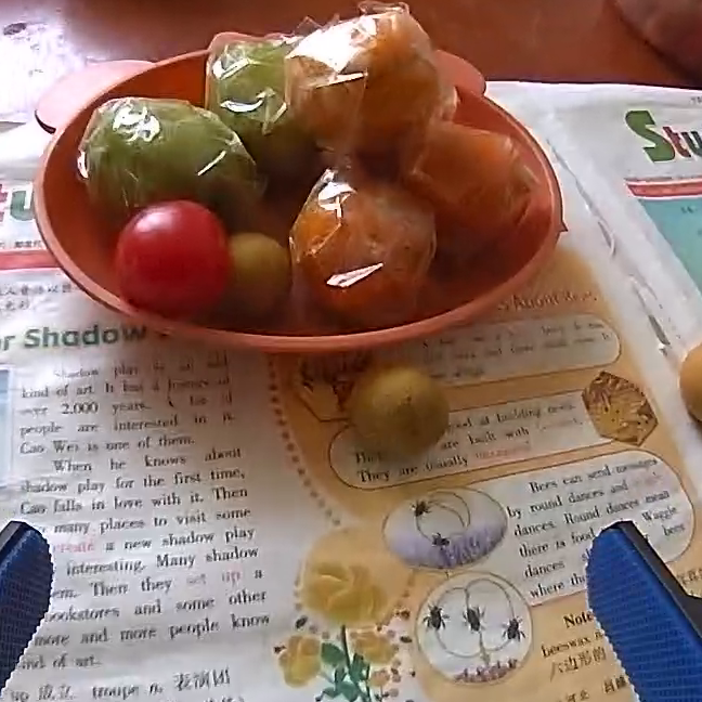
Hey, how wide's the red tomato at (168, 258)? Tell me briefly. It measures about 2.7 cm.
What's farther from the viewpoint: the orange plate at (73, 229) or the red tomato at (168, 258)? Tell me briefly. Probably the orange plate.
Length of the straight line joining the orange plate at (73, 229) and the red tomato at (168, 258)? Tell me briefly. roughly 4.2 cm
